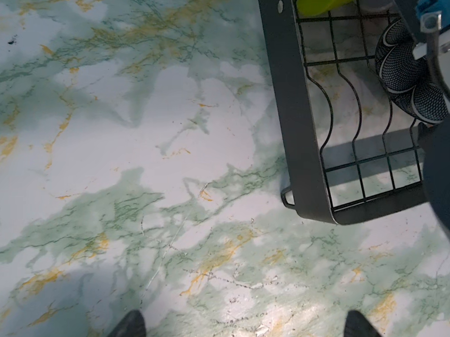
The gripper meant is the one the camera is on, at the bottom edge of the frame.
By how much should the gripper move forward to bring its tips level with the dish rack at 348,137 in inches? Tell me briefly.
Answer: Close to 8.6 inches.
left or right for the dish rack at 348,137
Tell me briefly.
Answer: Right, I think.
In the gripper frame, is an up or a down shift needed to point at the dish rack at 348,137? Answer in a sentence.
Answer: Move down.
